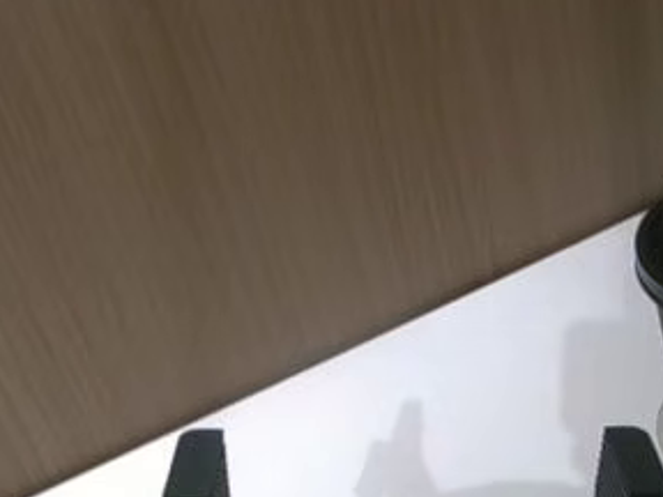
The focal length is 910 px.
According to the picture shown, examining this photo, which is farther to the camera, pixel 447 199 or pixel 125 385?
pixel 447 199

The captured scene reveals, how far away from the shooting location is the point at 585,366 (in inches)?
14.89

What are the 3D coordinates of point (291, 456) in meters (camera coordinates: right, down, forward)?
(-0.016, 0.086, 0.374)

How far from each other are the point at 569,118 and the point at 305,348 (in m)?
0.17

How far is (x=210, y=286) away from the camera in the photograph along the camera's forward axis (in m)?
0.39

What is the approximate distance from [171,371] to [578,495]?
0.594ft

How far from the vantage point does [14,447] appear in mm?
381

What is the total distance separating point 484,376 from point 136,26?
0.660ft

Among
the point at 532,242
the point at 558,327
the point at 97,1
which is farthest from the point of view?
the point at 532,242

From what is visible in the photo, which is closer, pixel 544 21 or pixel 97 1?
pixel 97 1

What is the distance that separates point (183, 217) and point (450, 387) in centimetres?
13.4

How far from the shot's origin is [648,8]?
43.6 centimetres

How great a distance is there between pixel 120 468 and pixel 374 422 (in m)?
0.11

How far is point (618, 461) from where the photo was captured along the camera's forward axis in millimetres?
162

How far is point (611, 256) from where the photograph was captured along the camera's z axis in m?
0.45

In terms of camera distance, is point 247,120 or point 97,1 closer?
point 97,1

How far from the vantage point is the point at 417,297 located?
44.0 cm

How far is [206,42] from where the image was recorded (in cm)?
35.4

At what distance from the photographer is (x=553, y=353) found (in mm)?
391

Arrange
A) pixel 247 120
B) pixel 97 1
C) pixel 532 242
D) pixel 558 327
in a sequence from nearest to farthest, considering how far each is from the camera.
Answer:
pixel 97 1 → pixel 247 120 → pixel 558 327 → pixel 532 242

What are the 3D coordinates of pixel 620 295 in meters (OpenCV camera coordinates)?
(0.135, 0.022, 0.417)

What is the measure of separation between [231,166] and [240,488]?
0.13 m

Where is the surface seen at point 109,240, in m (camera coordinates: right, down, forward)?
(-0.088, -0.003, 0.366)
